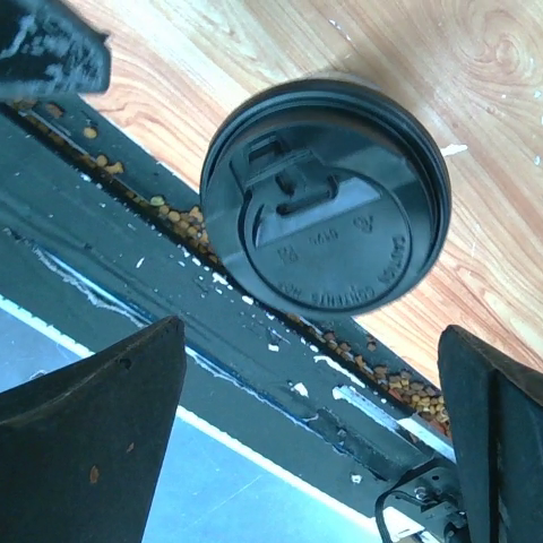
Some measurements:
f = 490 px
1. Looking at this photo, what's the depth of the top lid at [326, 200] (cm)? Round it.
16 cm
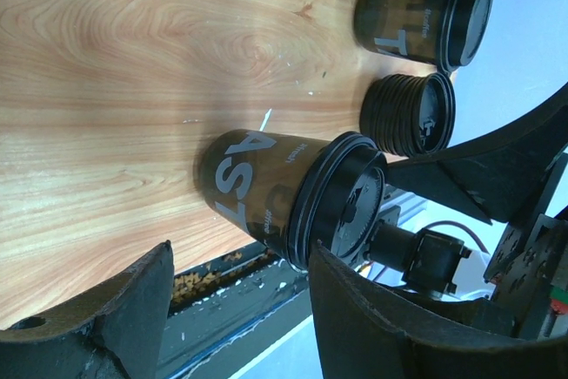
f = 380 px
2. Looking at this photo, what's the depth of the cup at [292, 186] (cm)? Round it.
21 cm
